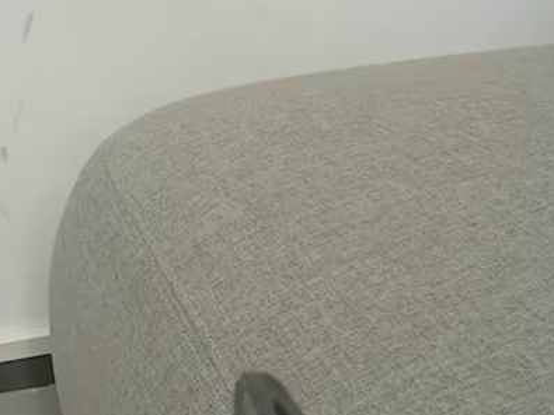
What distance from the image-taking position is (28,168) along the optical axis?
560 mm

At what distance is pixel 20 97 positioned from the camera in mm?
535

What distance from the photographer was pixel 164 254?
0.306 m

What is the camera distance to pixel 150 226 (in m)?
0.325

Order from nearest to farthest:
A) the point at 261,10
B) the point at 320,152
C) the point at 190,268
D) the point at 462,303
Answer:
the point at 462,303
the point at 190,268
the point at 320,152
the point at 261,10

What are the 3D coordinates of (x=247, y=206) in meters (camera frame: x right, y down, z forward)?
(-0.013, 0.000, 0.310)

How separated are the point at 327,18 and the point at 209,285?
0.386 m

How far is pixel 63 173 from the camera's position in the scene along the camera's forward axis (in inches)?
22.66

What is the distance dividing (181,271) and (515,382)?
0.137 m

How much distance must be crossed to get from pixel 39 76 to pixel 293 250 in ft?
1.113

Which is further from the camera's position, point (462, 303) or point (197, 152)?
point (197, 152)

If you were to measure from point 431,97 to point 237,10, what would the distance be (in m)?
0.234

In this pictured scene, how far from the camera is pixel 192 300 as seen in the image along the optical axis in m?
0.277

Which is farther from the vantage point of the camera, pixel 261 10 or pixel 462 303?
pixel 261 10

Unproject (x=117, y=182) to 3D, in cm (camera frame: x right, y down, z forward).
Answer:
(-8.5, -1.5, 37.1)

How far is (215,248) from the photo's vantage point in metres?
0.292

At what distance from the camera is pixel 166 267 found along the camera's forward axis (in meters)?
0.300

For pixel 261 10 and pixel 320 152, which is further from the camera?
pixel 261 10

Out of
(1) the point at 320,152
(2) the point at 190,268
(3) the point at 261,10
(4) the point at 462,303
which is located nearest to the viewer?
(4) the point at 462,303

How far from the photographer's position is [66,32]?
53.3 cm

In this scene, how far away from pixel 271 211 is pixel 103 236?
4.01 inches

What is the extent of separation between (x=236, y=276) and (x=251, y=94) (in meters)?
0.176

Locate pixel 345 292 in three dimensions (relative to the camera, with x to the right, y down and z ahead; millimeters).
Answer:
(24, 30, 255)
